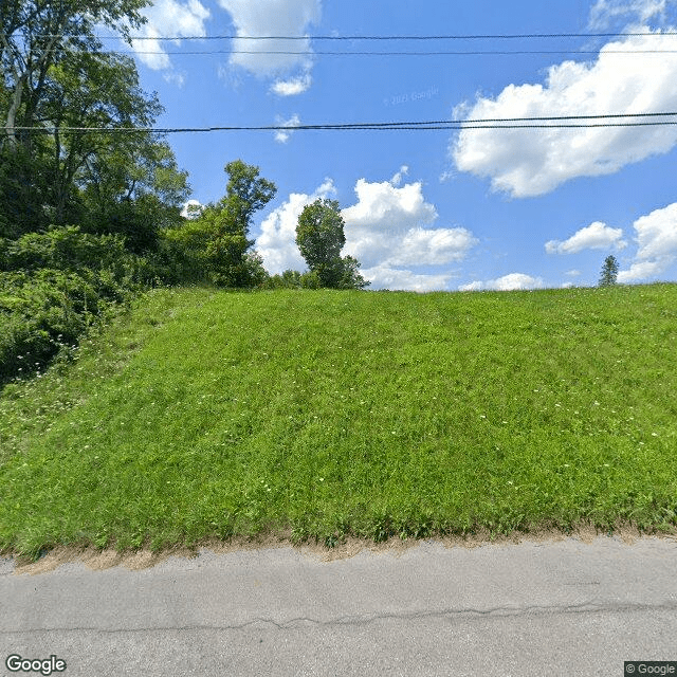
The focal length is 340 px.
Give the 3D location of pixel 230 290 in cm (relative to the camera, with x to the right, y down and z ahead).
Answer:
(-419, -186, 1298)

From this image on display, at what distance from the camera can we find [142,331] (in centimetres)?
833

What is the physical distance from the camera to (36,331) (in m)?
7.37

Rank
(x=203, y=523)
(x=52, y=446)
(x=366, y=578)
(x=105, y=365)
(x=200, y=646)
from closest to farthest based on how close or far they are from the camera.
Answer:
(x=200, y=646)
(x=366, y=578)
(x=203, y=523)
(x=52, y=446)
(x=105, y=365)

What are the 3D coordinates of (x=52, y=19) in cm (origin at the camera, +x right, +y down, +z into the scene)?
(-1172, -1306, 1377)

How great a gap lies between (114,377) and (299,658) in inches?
240

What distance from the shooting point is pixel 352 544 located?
324 cm

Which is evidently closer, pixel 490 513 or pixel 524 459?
pixel 490 513

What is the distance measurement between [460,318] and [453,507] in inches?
213

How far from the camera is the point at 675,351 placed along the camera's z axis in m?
6.10

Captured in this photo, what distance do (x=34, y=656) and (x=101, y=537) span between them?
109cm

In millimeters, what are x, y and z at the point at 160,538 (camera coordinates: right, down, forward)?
(-1795, 2019, 3387)

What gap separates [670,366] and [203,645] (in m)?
7.56

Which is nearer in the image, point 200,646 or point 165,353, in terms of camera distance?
point 200,646

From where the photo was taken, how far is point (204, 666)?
7.49 feet

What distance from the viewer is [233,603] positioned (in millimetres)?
2717

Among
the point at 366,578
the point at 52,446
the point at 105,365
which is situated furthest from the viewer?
the point at 105,365

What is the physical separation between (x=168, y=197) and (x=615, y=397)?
86.9 ft

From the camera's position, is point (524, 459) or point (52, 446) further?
point (52, 446)

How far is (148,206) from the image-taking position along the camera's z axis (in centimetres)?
1697

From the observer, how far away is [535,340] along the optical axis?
6.85 m

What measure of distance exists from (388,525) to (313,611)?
1.07m

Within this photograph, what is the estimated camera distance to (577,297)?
30.3 feet
